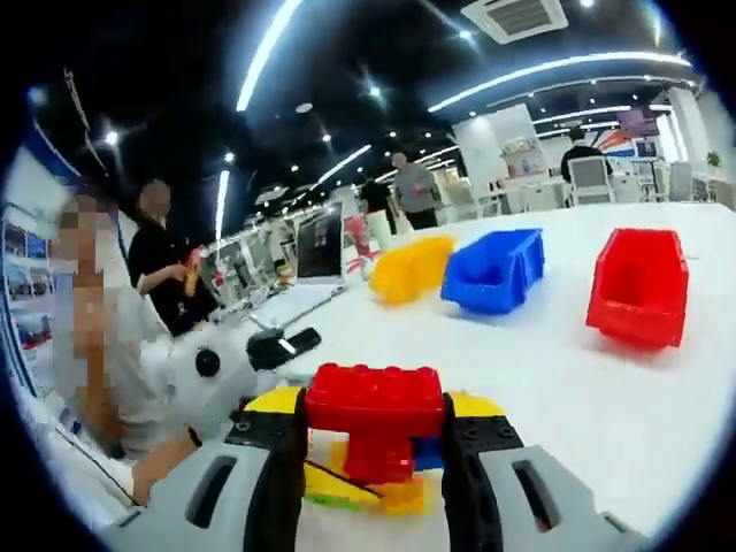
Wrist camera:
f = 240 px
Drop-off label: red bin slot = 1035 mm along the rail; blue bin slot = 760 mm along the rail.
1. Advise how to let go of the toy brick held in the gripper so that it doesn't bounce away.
Lower it fully, then open gently
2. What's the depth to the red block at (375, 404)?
Roughly 0.092 meters.
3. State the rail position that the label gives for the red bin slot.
The label puts the red bin slot at 1035 mm along the rail.
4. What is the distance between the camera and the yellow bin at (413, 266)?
0.440 meters.
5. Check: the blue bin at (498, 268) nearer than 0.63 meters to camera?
yes
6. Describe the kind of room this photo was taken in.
A bright, open office or lab
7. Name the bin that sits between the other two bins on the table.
The blue bin
